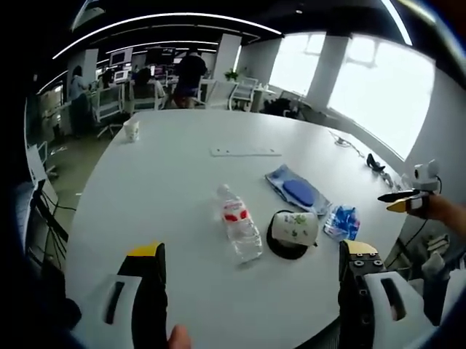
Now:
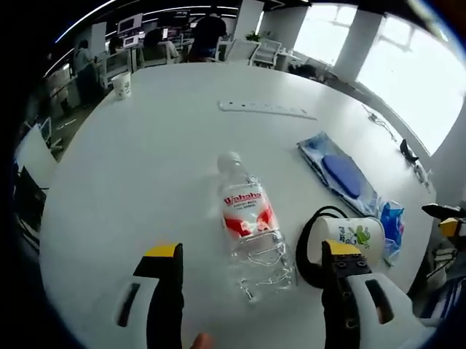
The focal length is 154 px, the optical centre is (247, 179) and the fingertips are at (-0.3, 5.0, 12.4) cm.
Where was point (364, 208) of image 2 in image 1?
[316, 211]
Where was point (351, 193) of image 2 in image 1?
[305, 203]
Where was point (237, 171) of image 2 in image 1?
[228, 194]
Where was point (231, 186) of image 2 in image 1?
[225, 201]
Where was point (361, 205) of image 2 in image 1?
[313, 210]
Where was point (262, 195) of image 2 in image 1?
[242, 203]
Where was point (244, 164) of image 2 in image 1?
[230, 191]
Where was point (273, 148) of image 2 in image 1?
[248, 180]
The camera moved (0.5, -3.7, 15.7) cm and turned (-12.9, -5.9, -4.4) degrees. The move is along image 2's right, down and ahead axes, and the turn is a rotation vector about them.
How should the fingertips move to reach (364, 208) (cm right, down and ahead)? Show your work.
Same point in image 1: (316, 211)
Lens distortion: too large to triangulate
Depth by eye ≈ 23.2 cm
Right of the camera ≈ 22.7 cm
Down from the camera ≈ 5.7 cm
From the fingertips = (right, down, depth) - fingertips = (22.7, 5.7, 23.2) - (-0.3, 5.0, 12.4) = (23.0, 0.7, 10.8) cm
If I closed now, would that point be between the fingertips? no
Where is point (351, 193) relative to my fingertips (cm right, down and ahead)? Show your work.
Same point in image 1: (305, 203)
Lens distortion: too large to triangulate
Depth by eye ≈ 24.9 cm
Right of the camera ≈ 20.1 cm
Down from the camera ≈ 2.7 cm
From the fingertips = (right, down, depth) - fingertips = (20.1, 2.7, 24.9) - (-0.3, 5.0, 12.4) = (20.4, -2.3, 12.5) cm
If I closed now, would that point be between the fingertips? no
